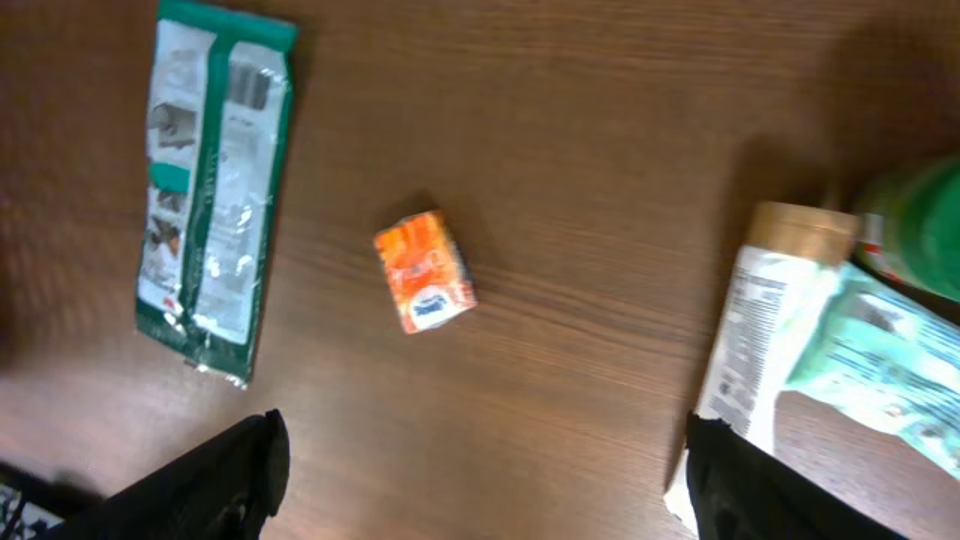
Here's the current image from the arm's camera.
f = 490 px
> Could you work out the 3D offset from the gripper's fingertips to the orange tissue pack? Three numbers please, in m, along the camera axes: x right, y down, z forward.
(-0.031, -0.020, 0.244)
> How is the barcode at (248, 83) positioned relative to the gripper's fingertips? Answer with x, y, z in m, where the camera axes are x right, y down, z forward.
(-0.174, -0.177, 0.276)
